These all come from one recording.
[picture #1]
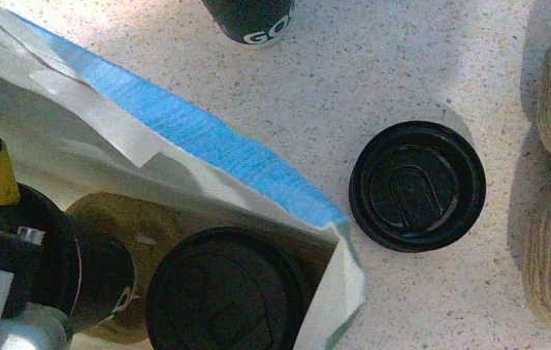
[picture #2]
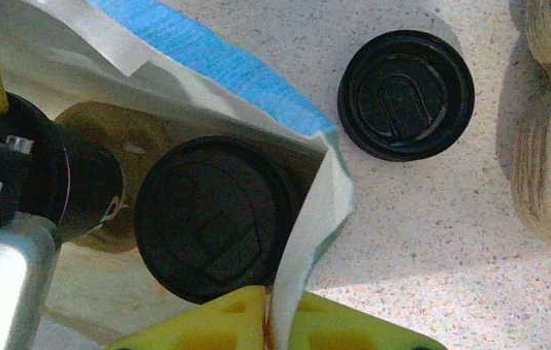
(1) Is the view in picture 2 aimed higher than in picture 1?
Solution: no
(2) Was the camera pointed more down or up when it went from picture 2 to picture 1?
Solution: up
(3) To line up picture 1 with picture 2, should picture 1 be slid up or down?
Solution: up
